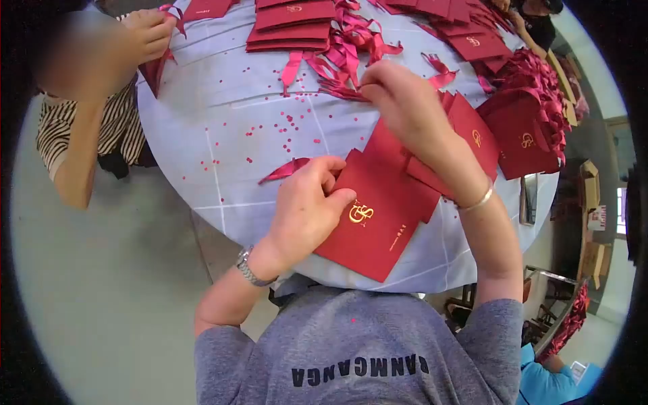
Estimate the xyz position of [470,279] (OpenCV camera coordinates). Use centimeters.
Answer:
(27.3, 12.7, 31.0)

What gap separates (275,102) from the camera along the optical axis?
27.0cm

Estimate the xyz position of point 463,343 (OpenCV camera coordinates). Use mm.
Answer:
(170, 163, 177)

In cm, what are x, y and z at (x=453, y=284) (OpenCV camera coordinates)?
(22.5, 12.9, 30.5)

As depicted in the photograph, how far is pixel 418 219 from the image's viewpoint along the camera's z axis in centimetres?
28.7

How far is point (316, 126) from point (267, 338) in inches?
11.91

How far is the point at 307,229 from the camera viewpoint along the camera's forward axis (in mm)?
205

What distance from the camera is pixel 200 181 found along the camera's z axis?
0.877ft

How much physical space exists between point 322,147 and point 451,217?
0.762 feet

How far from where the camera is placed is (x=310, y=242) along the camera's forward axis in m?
0.210

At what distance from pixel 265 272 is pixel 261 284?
0.79 inches

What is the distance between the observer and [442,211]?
0.292 metres

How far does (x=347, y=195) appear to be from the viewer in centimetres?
24.3

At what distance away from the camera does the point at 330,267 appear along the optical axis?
28.1 cm

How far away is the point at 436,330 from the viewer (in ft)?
0.688

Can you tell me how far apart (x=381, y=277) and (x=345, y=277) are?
0.055 m

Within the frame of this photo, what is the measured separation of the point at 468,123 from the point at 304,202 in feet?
0.955

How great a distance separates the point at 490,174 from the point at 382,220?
21.4 cm
